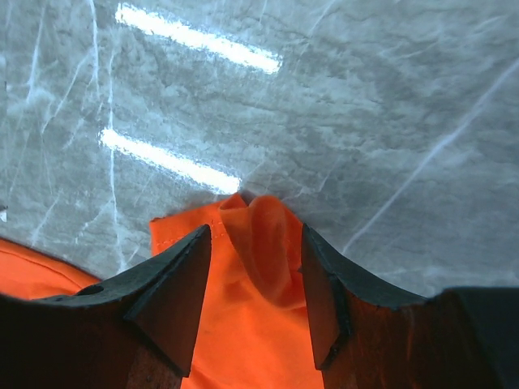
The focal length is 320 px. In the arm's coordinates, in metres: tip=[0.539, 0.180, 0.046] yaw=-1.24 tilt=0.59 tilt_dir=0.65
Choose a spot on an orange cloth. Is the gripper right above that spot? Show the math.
Orange cloth: at (31, 275)
Spot straight below the gripper: (254, 232)
Gap right in the image ~ -0.171 m
Gap up in the image ~ -0.062 m
Image right, in the arm's axes = (cos(yaw), sin(yaw)) = (cos(-1.24), sin(-1.24)) = (0.325, -0.946)
Image up, in the arm's axes = (-sin(yaw), cos(yaw)) = (0.946, 0.325)
Move = gap right * image right + gap up * image up = -0.171 * (0.325, -0.946) + (-0.062) * (0.946, 0.325) = (-0.114, 0.142) m
New position = tip + move = (0.539, 0.180) + (-0.114, 0.142) = (0.425, 0.322) m
Distance to move = sqrt((-0.114)**2 + 0.142**2) = 0.182 m
Lined up (within 0.02 m)? 0.182 >= 0.02, so no
